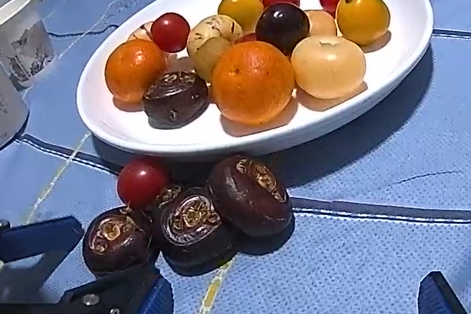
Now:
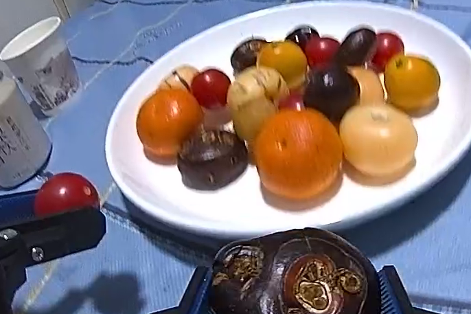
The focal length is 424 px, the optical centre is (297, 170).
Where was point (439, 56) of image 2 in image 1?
out of view
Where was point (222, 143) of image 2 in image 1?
[183, 82]
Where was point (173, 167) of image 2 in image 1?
[140, 112]
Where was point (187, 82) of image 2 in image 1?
[148, 30]
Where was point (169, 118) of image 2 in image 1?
[134, 65]
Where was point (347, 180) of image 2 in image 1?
[301, 107]
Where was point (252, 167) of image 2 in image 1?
[213, 103]
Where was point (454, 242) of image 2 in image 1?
[407, 157]
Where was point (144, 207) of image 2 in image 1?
[110, 141]
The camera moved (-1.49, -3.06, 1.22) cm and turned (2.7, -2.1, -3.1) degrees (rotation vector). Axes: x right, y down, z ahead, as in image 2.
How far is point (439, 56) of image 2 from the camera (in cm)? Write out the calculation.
Same point in image 1: out of view, so can't triangulate
Estimated depth ≈ 28.9 cm
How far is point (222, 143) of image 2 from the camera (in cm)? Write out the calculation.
Same point in image 1: (183, 82)
Lens distortion: too large to triangulate
Estimated depth ≈ 24.6 cm
